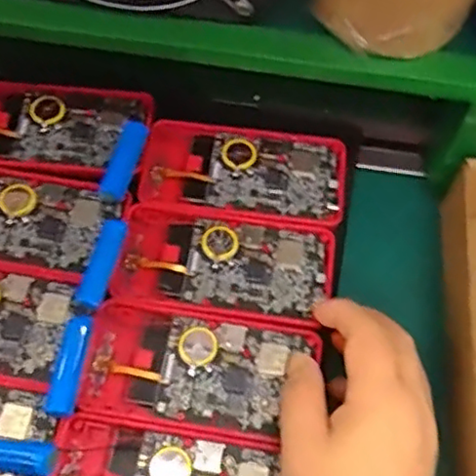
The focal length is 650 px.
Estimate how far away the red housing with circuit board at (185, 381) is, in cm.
34.5
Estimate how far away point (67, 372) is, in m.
0.330
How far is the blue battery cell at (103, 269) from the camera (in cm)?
36.2
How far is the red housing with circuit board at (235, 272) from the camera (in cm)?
37.2
